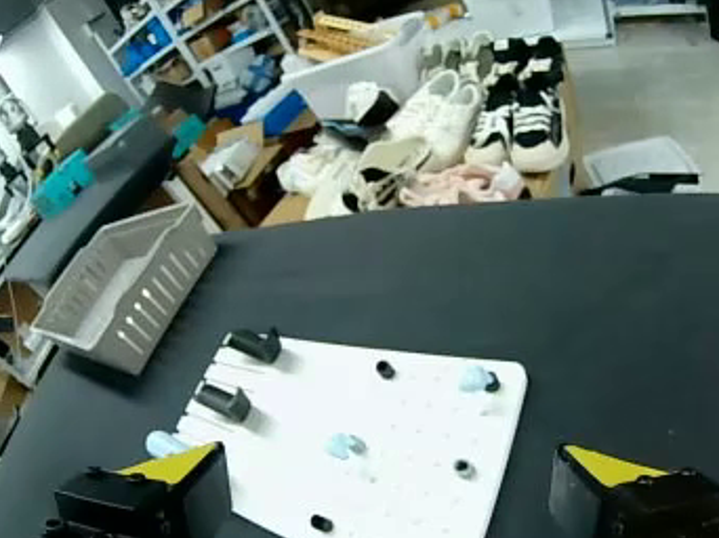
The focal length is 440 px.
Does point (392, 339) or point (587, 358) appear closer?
point (587, 358)

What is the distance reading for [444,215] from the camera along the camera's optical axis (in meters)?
0.43

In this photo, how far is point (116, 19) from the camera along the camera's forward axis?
13.679 ft

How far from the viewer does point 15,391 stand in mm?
2452

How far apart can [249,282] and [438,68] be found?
3.085ft

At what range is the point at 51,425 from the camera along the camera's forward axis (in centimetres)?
52.6

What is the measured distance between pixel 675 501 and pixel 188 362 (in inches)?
18.81

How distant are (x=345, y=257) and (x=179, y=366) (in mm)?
225

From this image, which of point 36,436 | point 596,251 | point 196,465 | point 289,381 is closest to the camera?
point 196,465

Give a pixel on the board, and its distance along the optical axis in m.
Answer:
(404, 497), 0.247 m

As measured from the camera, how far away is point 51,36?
368.3 centimetres

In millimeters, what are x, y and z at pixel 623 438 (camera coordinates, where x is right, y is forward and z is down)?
(154, 213, 99)

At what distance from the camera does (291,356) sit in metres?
0.38

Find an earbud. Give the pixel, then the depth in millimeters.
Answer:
[478, 379], 268 millimeters

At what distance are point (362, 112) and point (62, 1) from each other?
523.7 centimetres

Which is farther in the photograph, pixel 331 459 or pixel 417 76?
pixel 417 76

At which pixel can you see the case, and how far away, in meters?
[167, 442], 0.296 meters

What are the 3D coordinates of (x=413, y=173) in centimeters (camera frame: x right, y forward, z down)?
(10.4, 86.1, -19.0)

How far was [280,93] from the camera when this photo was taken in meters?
2.30

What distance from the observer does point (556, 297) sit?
306mm
